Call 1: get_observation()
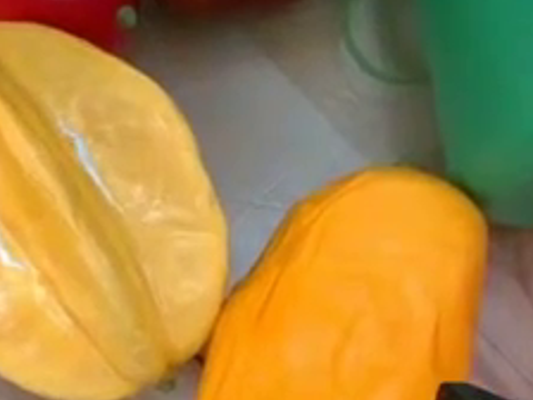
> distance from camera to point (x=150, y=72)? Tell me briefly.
Point (x=150, y=72) lies at roughly 0.238 meters from the camera.
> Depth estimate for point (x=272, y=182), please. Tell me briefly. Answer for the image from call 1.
Point (x=272, y=182) appears at a camera distance of 0.229 meters.
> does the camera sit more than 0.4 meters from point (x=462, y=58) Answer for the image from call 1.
No
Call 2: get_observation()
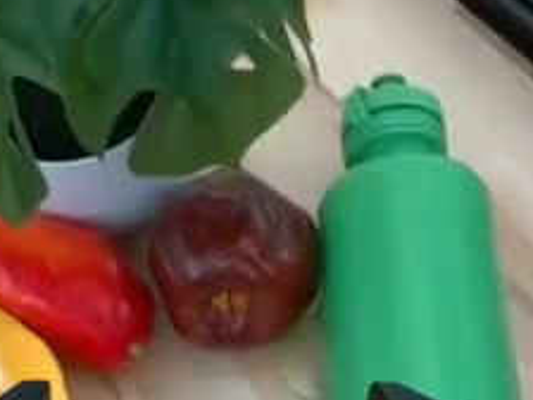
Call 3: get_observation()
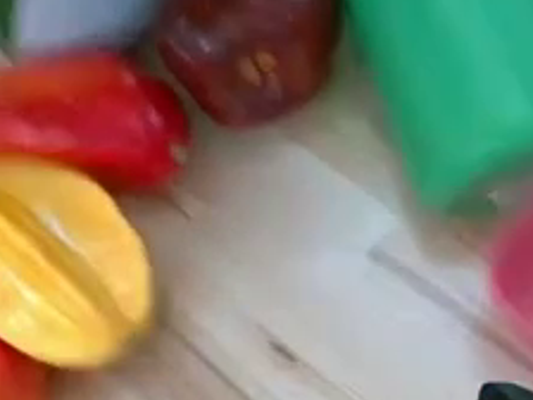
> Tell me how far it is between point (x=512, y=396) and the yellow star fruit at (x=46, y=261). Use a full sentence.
The direct distance between point (x=512, y=396) and the yellow star fruit at (x=46, y=261) works out to 0.227 meters.
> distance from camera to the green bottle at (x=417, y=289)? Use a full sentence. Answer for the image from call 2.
From where the picture was taken, the green bottle at (x=417, y=289) is about 0.316 meters away.
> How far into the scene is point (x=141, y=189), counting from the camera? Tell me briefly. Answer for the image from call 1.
The distance from the camera to point (x=141, y=189) is 0.169 meters.
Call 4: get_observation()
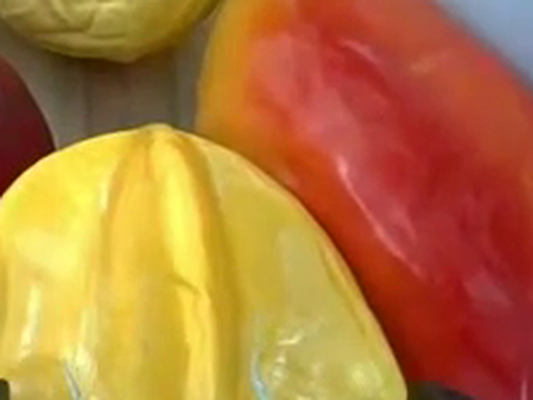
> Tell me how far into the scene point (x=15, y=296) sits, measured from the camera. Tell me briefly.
The distance between the lens and point (x=15, y=296) is 0.106 meters.
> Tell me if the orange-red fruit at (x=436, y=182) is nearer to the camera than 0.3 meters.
Yes
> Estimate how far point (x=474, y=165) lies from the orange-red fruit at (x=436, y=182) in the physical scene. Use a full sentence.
Measured in 3D, the distance from the orange-red fruit at (x=436, y=182) to point (x=474, y=165) is 0.007 meters.
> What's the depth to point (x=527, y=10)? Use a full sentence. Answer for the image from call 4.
Seen from the camera, point (x=527, y=10) lies at a depth of 0.153 meters.
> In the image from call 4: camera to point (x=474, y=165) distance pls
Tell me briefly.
Measured from the camera, point (x=474, y=165) is 0.138 meters away.
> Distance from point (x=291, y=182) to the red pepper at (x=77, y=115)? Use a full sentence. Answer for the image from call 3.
From the red pepper at (x=77, y=115) to point (x=291, y=182) it is 0.097 meters.
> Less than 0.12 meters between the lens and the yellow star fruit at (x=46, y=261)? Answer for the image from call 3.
No
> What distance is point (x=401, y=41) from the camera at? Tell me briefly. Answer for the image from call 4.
The camera sees point (x=401, y=41) at a depth of 0.148 meters.
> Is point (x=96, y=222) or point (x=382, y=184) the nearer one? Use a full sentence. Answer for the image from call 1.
Between point (x=96, y=222) and point (x=382, y=184), the one closer to the camera is point (x=96, y=222).
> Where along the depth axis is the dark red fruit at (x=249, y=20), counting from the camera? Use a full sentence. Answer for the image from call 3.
In camera coordinates, the dark red fruit at (x=249, y=20) has a depth of 0.308 meters.
